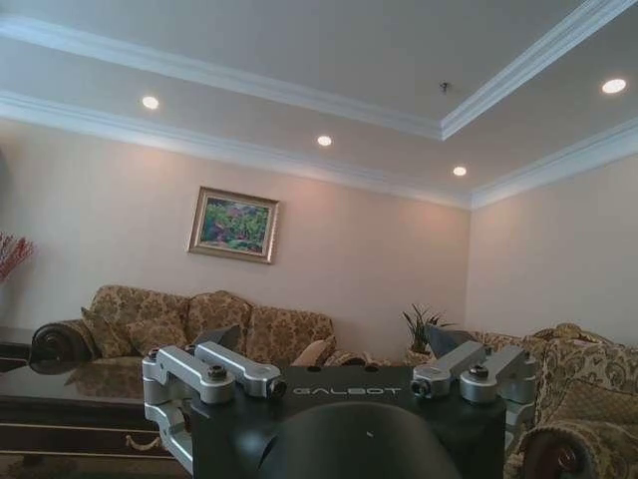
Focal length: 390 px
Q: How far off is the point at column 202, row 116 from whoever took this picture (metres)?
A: approx. 3.433 m
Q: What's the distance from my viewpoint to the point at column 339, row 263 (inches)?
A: approx. 156.0 in
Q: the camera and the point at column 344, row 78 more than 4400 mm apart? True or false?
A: false
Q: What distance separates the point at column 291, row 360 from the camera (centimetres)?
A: approx. 308.5 cm
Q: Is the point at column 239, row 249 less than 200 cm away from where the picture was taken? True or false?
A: false
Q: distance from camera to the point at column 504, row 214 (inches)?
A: approx. 154.0 in
